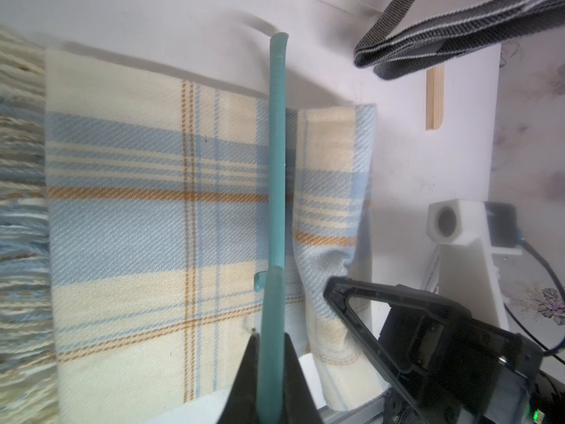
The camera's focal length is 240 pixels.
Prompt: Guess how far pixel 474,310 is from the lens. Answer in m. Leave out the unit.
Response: 0.173

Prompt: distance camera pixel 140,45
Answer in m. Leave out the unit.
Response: 0.172

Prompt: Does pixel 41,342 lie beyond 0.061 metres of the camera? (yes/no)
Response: Yes

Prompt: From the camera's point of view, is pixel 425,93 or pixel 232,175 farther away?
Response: pixel 425,93

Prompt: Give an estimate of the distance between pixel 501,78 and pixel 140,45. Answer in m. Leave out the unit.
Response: 0.785

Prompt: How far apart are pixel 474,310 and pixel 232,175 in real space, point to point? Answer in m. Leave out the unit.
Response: 0.202

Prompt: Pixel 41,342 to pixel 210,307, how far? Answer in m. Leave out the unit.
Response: 0.108

